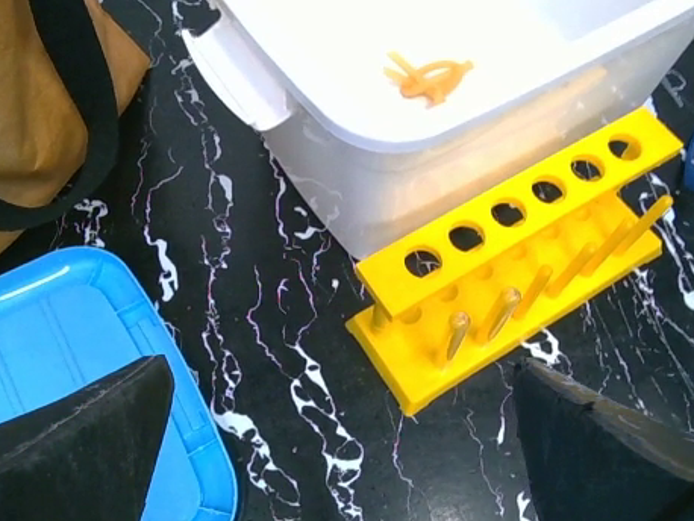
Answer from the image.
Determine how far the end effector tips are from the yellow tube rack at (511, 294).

0.210 metres

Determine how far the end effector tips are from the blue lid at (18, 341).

0.338 metres

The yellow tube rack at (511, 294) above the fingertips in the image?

yes

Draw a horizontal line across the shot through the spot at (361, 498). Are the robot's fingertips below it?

no

